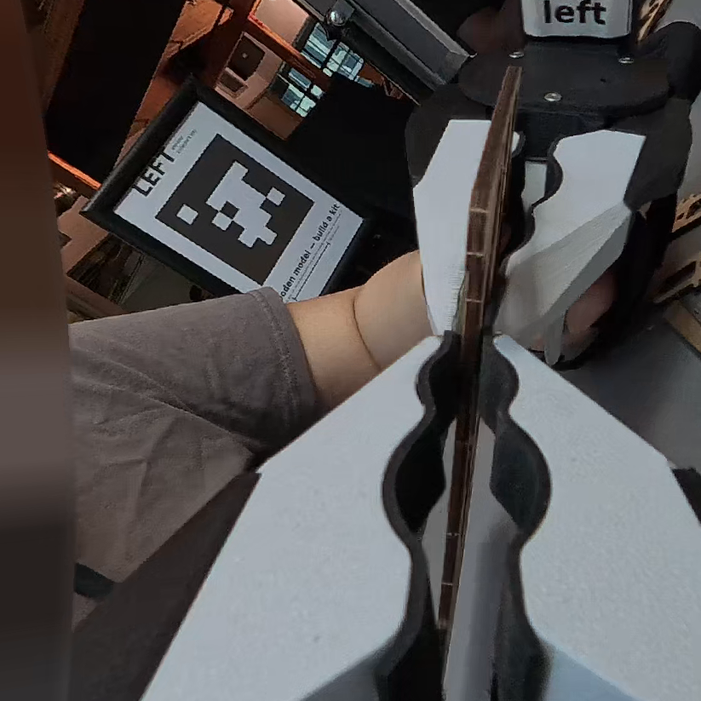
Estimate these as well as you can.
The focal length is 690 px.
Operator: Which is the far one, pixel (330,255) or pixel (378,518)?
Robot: pixel (330,255)
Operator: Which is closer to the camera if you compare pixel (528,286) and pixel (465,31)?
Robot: pixel (528,286)
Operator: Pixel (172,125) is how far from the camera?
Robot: 960 mm
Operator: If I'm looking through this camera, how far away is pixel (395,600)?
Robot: 74 mm
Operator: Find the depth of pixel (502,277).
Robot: 163 mm
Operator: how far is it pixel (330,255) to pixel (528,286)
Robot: 842 mm
